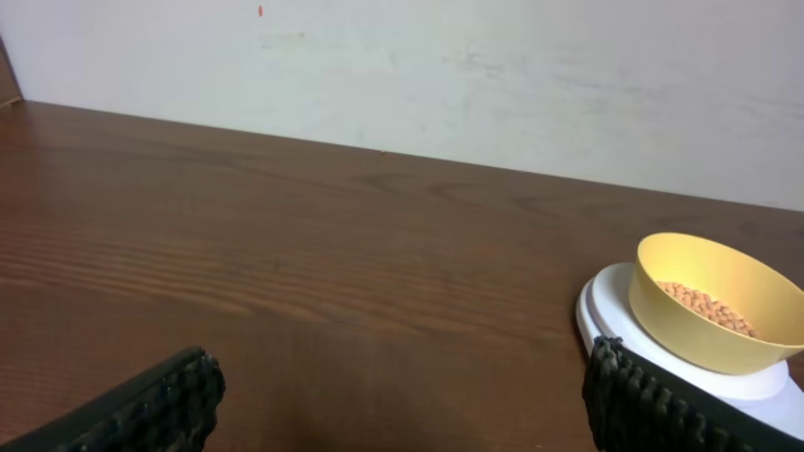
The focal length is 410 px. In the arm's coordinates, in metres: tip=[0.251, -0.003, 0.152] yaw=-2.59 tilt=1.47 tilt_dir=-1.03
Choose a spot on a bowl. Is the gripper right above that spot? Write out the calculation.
Bowl: pixel (685, 308)
Going straight down, the gripper lands: below the image
Offset right in the image ≈ 0.192 m
Offset up in the image ≈ 0.129 m
Image right, in the arm's axes = (cos(yaw), sin(yaw)) = (cos(-2.59), sin(-2.59)) = (-0.852, -0.524)
Image up, in the arm's axes = (-sin(yaw), cos(yaw)) = (0.524, -0.852)
Move = offset right × image right + offset up × image up = 0.192 × (-0.852, -0.524) + 0.129 × (0.524, -0.852) = (-0.096, -0.211) m
New position = tip + move = (0.251, -0.003) + (-0.096, -0.211) = (0.155, -0.214) m
Length of the move = √((-0.096)² + (-0.211)²) = 0.232 m
Lined up (within 0.02 m)? 0.232 ≥ 0.02, so no
